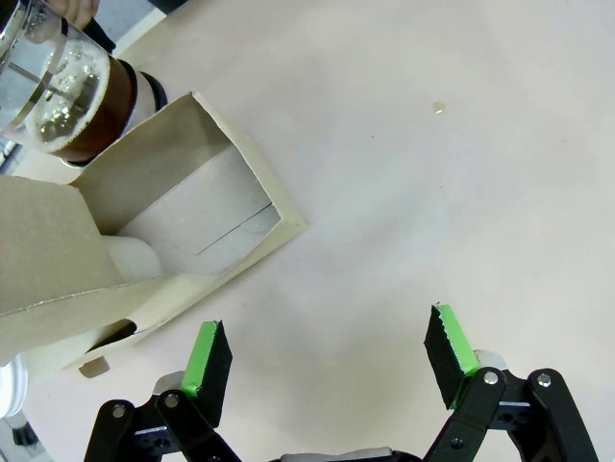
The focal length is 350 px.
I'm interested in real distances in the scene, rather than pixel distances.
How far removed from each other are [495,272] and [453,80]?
145 mm

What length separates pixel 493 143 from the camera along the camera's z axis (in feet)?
0.73

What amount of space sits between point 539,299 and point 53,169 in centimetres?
43.9

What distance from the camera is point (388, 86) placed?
9.29 inches

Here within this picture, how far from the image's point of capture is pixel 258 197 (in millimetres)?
244

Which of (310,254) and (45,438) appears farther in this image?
(45,438)

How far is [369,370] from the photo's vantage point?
0.745 feet

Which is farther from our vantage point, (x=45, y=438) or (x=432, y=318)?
(x=45, y=438)

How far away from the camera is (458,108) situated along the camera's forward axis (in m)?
0.23

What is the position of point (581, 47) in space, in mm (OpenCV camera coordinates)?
(253, -173, 213)

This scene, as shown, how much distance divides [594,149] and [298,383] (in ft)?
0.98

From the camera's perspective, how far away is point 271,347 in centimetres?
23.7

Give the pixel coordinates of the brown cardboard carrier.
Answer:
(193, 213)

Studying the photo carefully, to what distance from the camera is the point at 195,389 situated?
94mm

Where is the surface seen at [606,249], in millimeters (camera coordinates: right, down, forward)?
(240, 11, 205)

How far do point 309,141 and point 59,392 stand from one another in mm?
337

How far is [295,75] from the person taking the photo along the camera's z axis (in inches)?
9.68

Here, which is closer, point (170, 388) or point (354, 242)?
point (170, 388)
